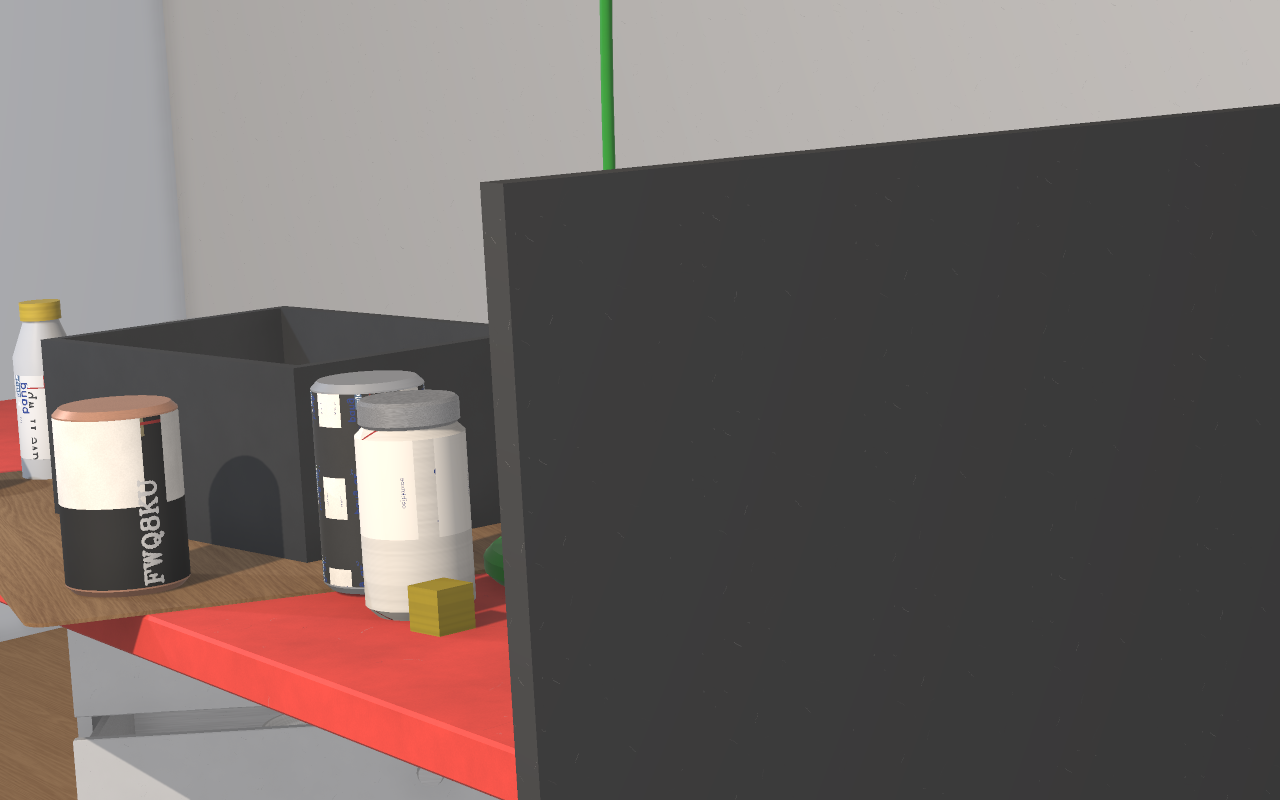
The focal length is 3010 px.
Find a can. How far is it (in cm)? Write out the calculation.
Pixel: (121, 495)
Edges: (113, 396), (130, 595)
Size in the image = √((130 - 113)² + (595 - 396)²) = 200 px
Physical size ≈ 11.9 cm
Depth = focal length · physical size / size in the image = 3010 · 11.9 / 200 = 179.1 cm
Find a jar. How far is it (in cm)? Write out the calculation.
Pixel: (412, 495)
Edges: (406, 390), (419, 582)
Size in the image = √((419 - 406)² + (582 - 390)²) = 192 px
Physical size ≈ 10.6 cm
Depth = focal length · physical size / size in the image = 3010 · 10.6 / 192 = 166.2 cm
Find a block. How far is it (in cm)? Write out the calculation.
Pixel: (441, 607)
Edges: (409, 609), (473, 604)
Size in the image = √((473 - 409)² + (609 - 604)²) = 64 px
Physical size ≈ 3.5 cm
Depth = focal length · physical size / size in the image = 3010 · 3.5 / 64 = 164.6 cm
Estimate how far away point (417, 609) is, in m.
1.63
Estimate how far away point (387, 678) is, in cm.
153.3
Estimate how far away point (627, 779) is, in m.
1.37
